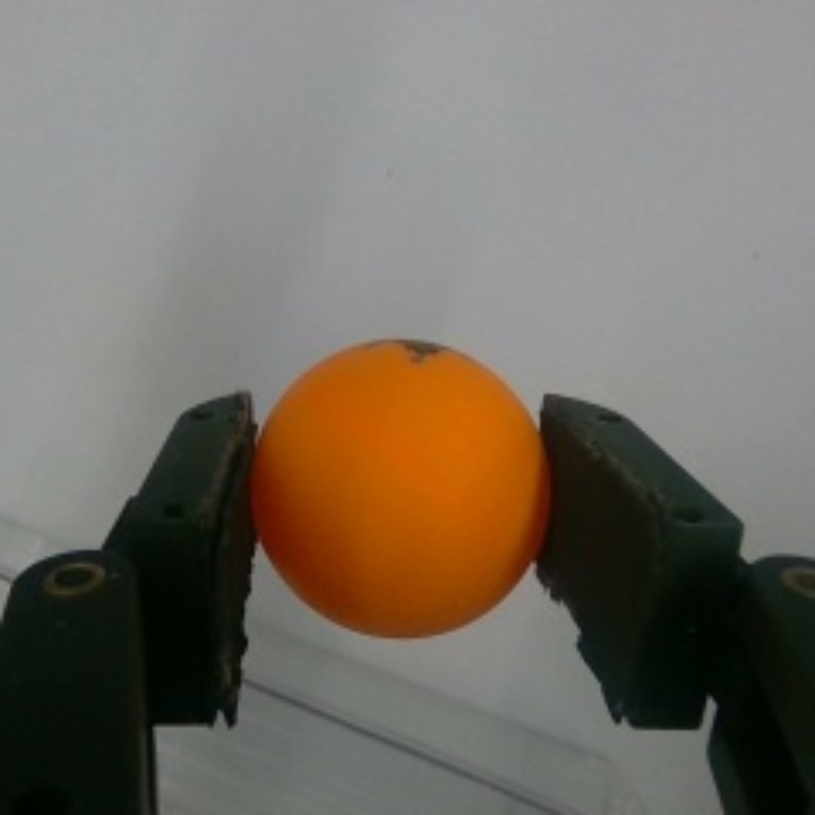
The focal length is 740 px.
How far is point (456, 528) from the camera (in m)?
0.077
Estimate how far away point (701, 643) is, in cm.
7.0
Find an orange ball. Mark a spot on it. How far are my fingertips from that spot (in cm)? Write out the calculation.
Where the fingertips would meet: pixel (395, 456), depth ≈ 11.4 cm
Orange ball: pixel (399, 463), depth ≈ 7.7 cm
Forward = object depth − fingertip depth = 7.7 − 11.4 = -3.7 cm
Right of the fingertips ≈ -0.3 cm
Down from the fingertips ≈ -0.2 cm
Straight-line distance = √(forward² + right² + down²) = √((-3.7)² + (-0.3)² + (-0.2)²) = 3.7 cm
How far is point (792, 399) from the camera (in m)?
0.236
